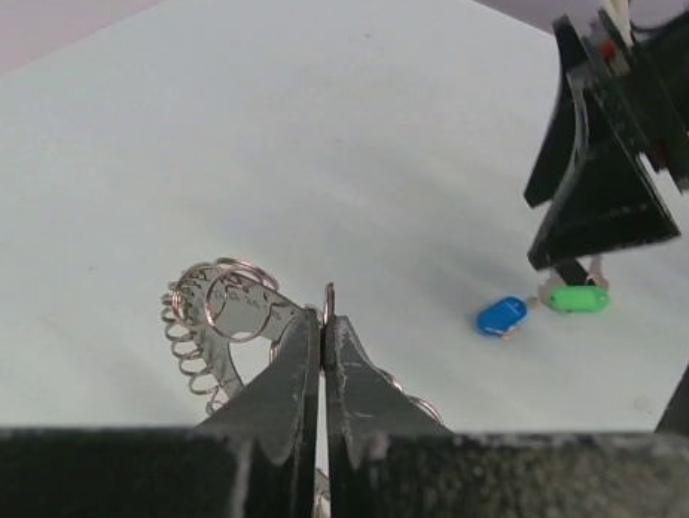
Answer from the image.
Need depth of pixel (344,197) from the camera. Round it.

54 centimetres

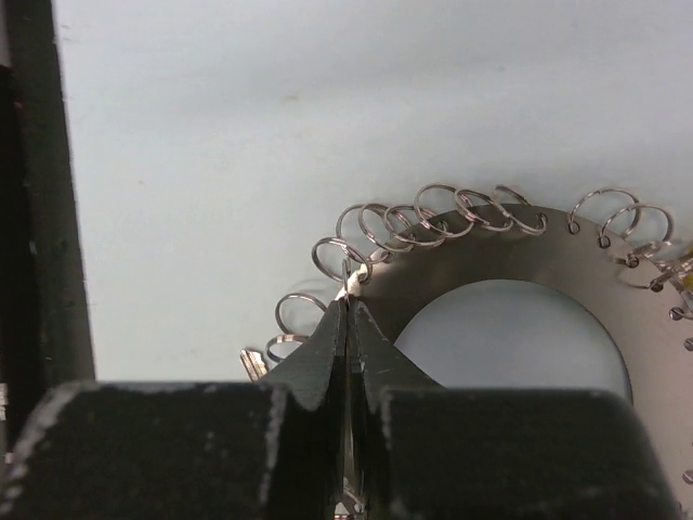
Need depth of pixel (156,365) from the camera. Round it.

17 centimetres

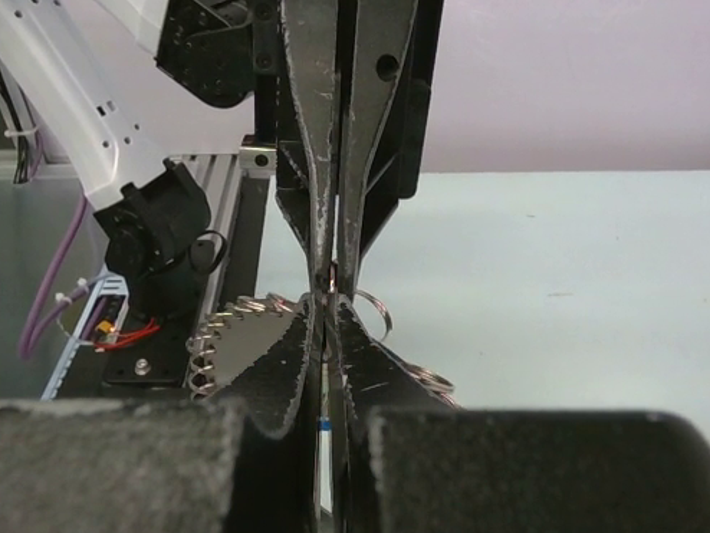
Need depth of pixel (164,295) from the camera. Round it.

51 centimetres

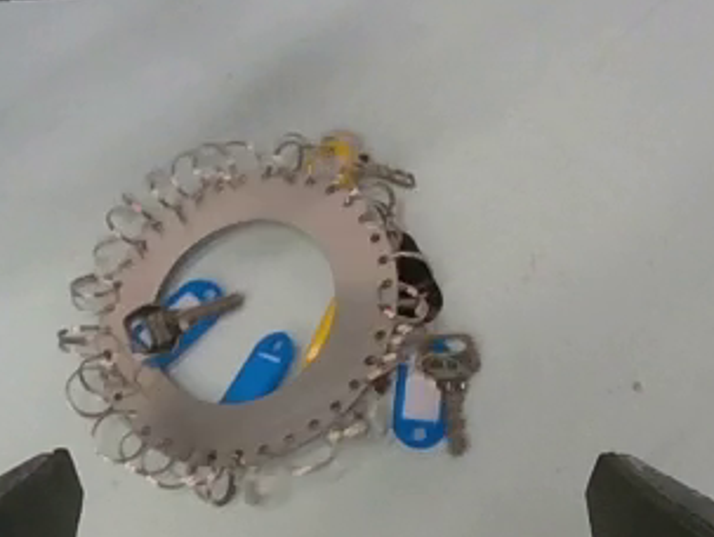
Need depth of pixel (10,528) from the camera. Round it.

12 centimetres

